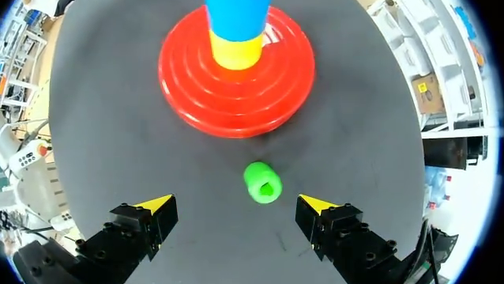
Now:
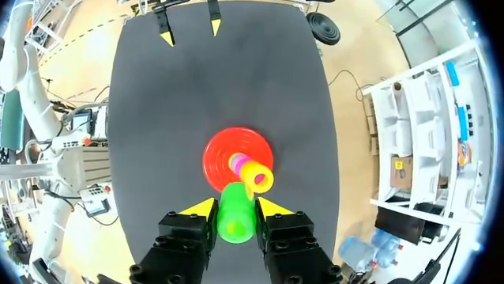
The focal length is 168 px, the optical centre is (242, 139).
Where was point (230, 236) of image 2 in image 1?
moved
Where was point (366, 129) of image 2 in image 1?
hidden
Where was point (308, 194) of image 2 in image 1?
[381, 96]
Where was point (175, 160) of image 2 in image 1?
[114, 106]
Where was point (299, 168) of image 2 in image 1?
[348, 49]
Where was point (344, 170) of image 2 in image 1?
hidden
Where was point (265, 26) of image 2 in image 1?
out of view
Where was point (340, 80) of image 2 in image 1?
hidden
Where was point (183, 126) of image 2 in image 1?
[122, 48]
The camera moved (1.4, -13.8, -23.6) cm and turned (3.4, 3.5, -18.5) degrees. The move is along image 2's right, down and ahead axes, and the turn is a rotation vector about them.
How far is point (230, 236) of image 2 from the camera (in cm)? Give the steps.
In image 1: it moved, so can't triangulate
Estimated depth: about 9.2 cm
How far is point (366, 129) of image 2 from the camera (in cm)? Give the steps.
In image 1: hidden, so can't triangulate
Estimated depth: about 125.4 cm
